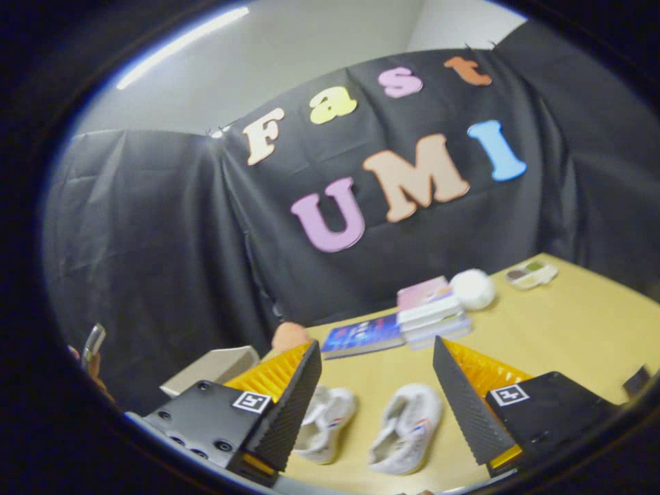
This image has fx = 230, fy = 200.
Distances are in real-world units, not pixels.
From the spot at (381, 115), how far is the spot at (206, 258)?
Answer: That's roughly 102.5 centimetres.
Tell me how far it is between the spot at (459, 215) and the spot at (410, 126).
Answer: Around 45.7 centimetres, point to point.
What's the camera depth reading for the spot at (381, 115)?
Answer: About 76.4 centimetres.
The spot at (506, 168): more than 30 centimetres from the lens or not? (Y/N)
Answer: Y
